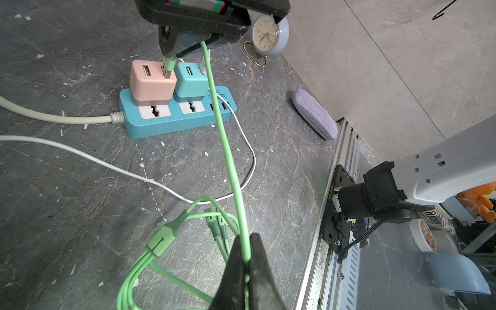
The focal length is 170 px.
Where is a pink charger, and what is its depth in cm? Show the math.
Position in the image: (152, 88)
Endpoints: (151, 105), (154, 61)
Size in pixels = sqrt((154 - 151)^2 + (105 - 61)^2) = 44 px
Real size: about 4.8 cm
Distance = focal length * real size / size in pixels = 170 * 4.8 / 44 = 18.5 cm
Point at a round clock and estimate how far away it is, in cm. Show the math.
Position in the image: (269, 33)
Endpoints: (251, 33), (288, 38)
Size in pixels = sqrt((288 - 251)^2 + (38 - 33)^2) = 37 px
Real size: about 8.7 cm
Distance = focal length * real size / size in pixels = 170 * 8.7 / 37 = 40.0 cm
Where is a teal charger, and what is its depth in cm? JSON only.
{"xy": [192, 85], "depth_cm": 21.7}
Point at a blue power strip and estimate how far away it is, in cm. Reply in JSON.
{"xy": [176, 116], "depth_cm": 23.0}
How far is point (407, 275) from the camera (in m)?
0.431
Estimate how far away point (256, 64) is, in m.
0.435
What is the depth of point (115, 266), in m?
0.167
